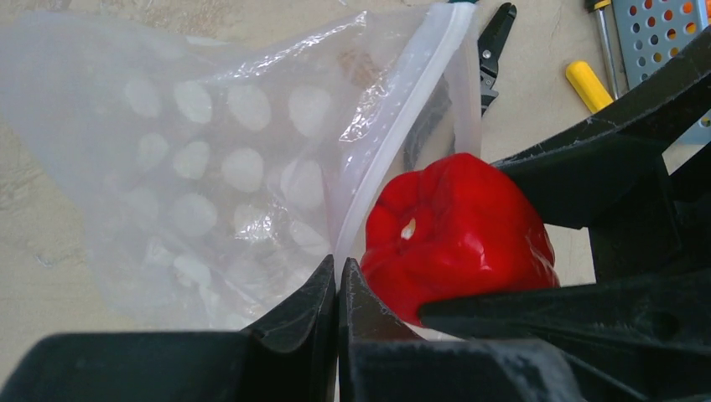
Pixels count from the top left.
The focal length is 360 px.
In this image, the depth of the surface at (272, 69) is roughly 31 cm.
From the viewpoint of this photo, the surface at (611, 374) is 12 cm away.
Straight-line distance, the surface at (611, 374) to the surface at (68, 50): 41 cm.
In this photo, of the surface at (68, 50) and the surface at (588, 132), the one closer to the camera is the surface at (588, 132).
